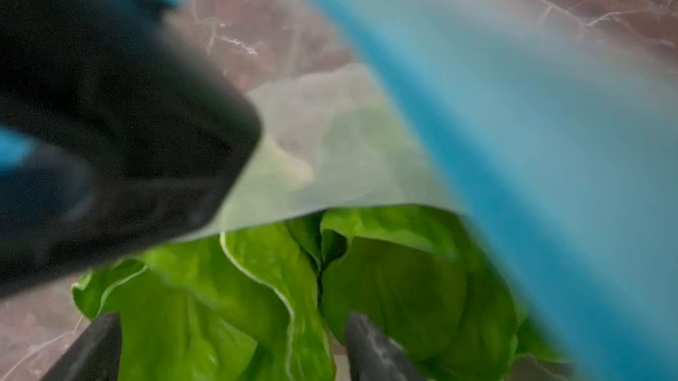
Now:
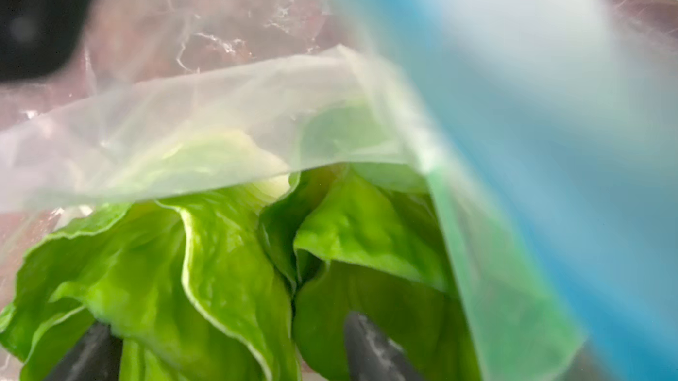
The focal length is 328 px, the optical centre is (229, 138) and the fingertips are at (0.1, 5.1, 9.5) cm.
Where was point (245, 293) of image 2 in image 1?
[272, 257]
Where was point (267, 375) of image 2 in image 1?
[291, 314]
